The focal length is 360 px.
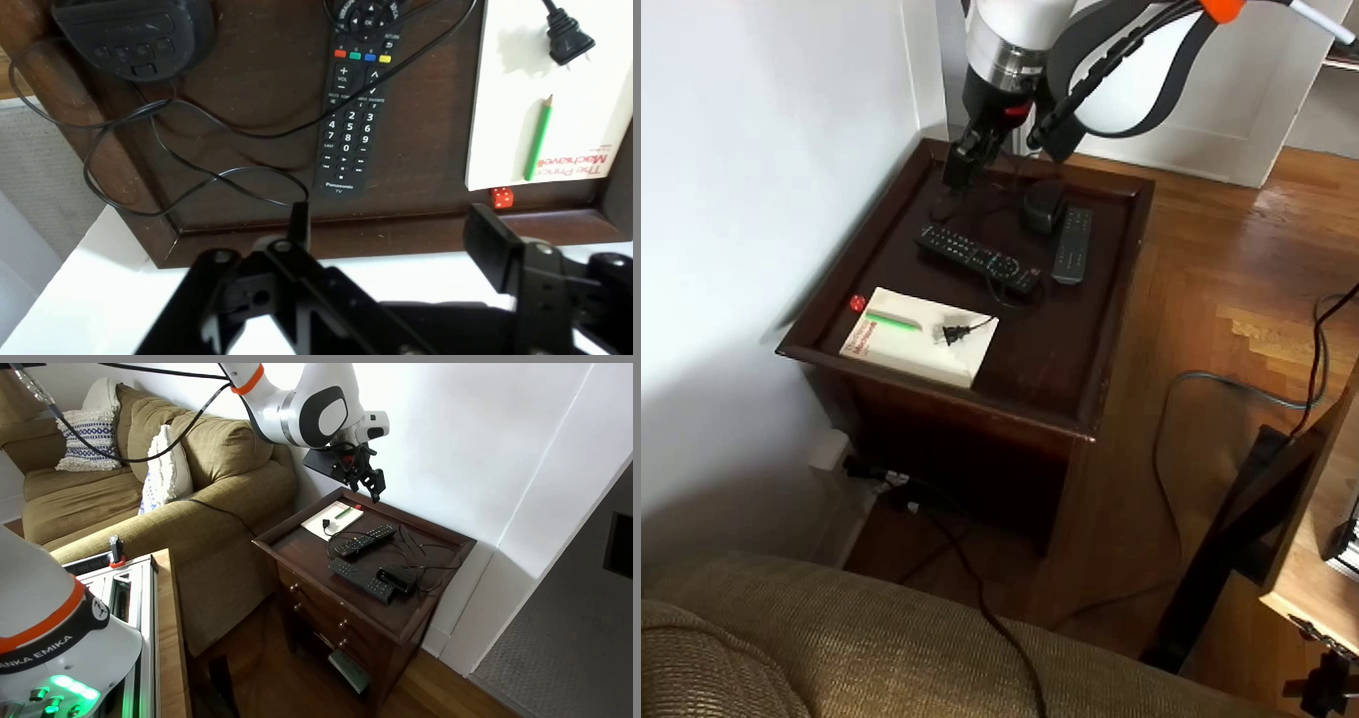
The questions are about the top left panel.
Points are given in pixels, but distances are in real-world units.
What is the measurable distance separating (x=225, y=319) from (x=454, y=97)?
0.264m

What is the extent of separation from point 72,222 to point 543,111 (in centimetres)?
164.3

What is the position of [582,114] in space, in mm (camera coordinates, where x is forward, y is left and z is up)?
(301, -218, 54)

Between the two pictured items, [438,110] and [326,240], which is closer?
[438,110]

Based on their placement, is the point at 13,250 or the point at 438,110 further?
the point at 13,250

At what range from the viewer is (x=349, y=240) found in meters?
0.395

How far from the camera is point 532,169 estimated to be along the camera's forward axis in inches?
12.96

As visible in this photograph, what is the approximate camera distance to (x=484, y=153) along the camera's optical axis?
329 mm

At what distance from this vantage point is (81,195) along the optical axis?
1343 millimetres

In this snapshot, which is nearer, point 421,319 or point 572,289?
point 421,319

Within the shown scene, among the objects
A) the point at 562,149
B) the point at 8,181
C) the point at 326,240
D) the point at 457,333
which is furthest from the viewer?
the point at 8,181

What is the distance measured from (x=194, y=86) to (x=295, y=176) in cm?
12.6

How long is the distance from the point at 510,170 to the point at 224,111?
26.8cm

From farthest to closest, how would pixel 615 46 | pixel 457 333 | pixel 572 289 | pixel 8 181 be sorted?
pixel 8 181 > pixel 615 46 > pixel 572 289 > pixel 457 333

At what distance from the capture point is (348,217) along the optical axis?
39.8 cm

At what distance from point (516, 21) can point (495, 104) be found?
6.6 centimetres

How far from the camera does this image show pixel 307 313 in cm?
9.7

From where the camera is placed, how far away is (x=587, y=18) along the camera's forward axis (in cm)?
25.5

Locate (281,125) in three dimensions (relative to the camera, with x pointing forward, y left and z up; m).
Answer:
(0.327, 0.035, 0.049)

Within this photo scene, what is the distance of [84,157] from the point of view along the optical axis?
32.4 cm

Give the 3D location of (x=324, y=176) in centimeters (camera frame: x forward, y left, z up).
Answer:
(33.0, -0.5, 0.2)

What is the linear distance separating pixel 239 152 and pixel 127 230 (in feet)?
0.940

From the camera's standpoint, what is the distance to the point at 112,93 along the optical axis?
0.316 m
